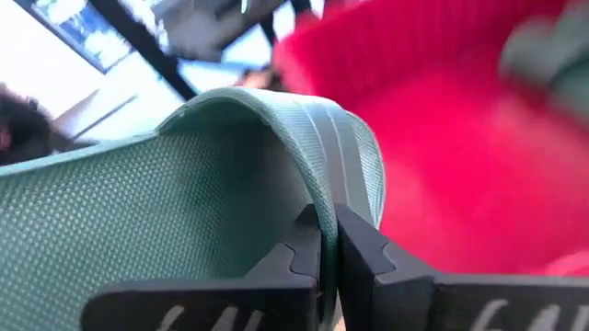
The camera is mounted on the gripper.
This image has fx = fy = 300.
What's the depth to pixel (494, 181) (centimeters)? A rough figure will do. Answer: Roughly 43 cm.
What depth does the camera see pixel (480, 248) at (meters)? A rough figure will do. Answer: Roughly 0.39 m.
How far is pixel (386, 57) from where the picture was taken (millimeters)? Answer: Roughly 521 mm.
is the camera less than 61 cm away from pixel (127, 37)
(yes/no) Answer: Yes.
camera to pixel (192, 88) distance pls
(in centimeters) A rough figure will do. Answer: Roughly 58 cm.
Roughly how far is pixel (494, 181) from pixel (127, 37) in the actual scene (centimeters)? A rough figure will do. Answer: Roughly 61 cm.
